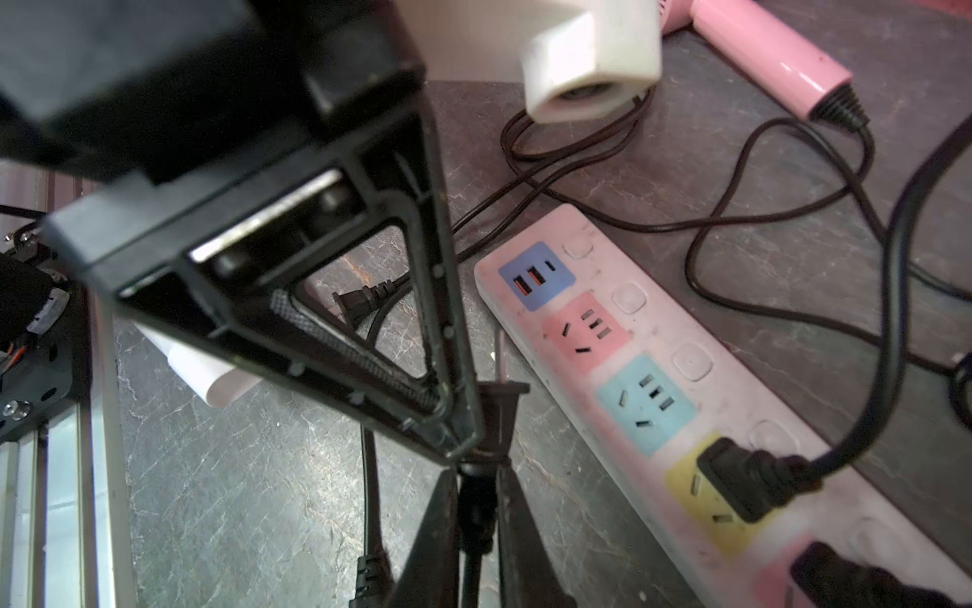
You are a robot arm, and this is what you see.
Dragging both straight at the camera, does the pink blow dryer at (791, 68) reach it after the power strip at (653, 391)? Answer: Yes
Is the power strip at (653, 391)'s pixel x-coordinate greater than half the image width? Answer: Yes
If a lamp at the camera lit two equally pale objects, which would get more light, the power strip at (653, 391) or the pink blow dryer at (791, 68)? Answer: The power strip
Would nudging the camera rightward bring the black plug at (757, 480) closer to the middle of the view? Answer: Yes
